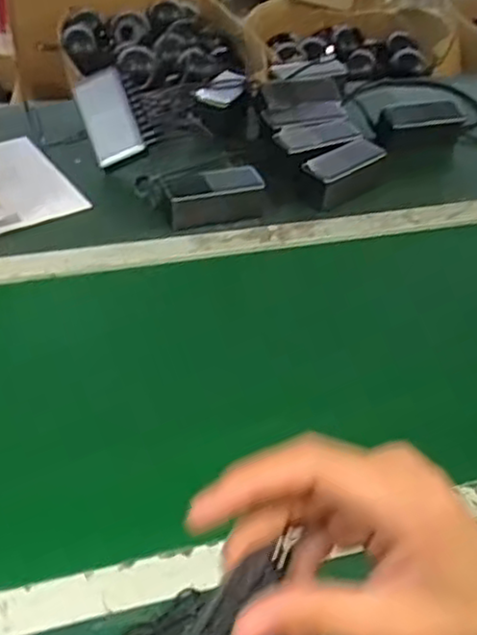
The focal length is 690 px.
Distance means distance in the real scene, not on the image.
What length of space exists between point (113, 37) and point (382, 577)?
6.672ft

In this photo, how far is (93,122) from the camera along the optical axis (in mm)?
986

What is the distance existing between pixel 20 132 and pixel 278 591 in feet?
3.251

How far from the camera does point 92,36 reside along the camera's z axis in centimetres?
203.3

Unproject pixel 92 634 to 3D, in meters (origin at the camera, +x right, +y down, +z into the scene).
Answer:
(-0.110, 0.240, 0.503)

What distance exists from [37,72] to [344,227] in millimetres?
1417

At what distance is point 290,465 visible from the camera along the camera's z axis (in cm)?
24.4

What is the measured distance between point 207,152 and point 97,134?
0.166 meters

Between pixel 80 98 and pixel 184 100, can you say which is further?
pixel 184 100

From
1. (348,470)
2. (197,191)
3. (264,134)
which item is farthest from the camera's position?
(264,134)

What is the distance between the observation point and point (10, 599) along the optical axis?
0.516 m

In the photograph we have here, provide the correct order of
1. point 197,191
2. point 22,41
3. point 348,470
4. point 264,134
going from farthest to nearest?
point 22,41, point 264,134, point 197,191, point 348,470

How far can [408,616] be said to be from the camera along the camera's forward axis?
0.807 ft

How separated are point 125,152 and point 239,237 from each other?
0.699 feet

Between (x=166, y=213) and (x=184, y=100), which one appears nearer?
(x=166, y=213)

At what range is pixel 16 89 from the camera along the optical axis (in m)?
2.072

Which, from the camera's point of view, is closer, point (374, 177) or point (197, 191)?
point (197, 191)

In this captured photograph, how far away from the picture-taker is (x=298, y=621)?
0.801 ft

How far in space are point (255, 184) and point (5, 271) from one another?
1.103ft

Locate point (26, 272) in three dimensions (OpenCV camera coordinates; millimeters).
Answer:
(-255, -53, 837)

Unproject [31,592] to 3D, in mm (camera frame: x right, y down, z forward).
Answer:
(-162, 215, 523)

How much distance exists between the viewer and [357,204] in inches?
45.86

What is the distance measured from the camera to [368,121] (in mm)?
1131
